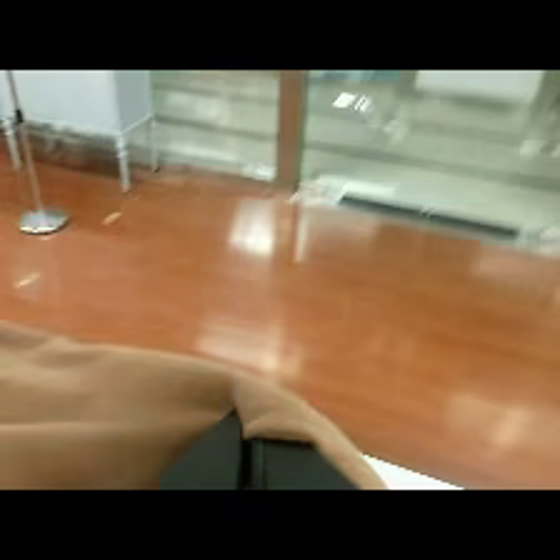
Q: What depth does the camera see the point at (231, 451) at?
A: Roughly 6.3 inches.
Q: How far is the point at (196, 453) from where the picture was taken?
A: Roughly 5.9 inches.
Q: how far is it the point at (196, 453) to the point at (231, 451)
A: Roughly 0.5 inches.
